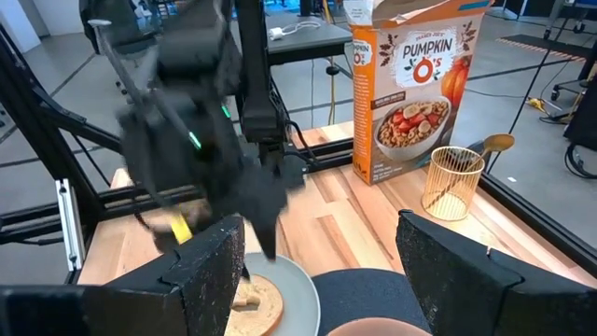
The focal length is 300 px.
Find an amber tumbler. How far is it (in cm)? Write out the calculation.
Pixel: (457, 166)
Edge pixels: (444, 220), (460, 148)
Apparent span = sqrt((460 - 444)^2 + (220 - 148)^2) = 74 px
Real span ≈ 12.6 cm
Distance from the camera = focal length * real span / apparent span = 300 * 12.6 / 74 = 51.1 cm
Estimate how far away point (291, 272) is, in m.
0.427
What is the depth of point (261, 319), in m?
0.368
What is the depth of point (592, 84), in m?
1.821
